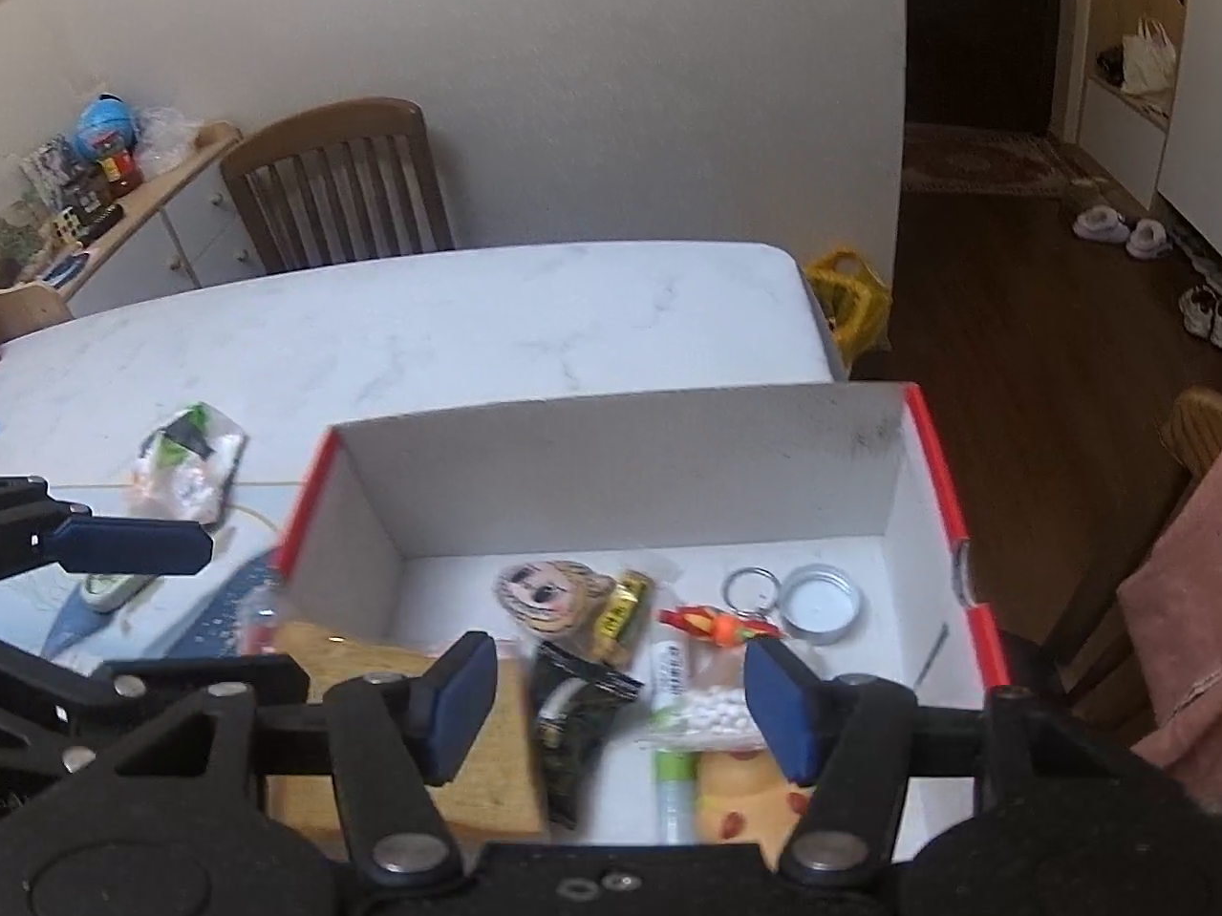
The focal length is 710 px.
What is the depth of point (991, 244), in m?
1.875
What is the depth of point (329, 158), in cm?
116.8
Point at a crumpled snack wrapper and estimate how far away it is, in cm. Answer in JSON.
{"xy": [185, 465], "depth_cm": 43.0}
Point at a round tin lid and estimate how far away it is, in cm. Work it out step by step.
Location: (818, 599)
Opposite edges: (779, 591), (859, 617)
Size in pixels = √((859 - 779)² + (617 - 591)²) = 84 px
Real size ≈ 4.3 cm
Depth = focal length · real size / size in pixels = 710 · 4.3 / 84 = 36.3 cm
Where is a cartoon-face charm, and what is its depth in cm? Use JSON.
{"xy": [548, 589], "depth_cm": 33.4}
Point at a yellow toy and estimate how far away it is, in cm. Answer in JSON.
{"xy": [749, 804], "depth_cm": 23.9}
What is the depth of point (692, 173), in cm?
122.4
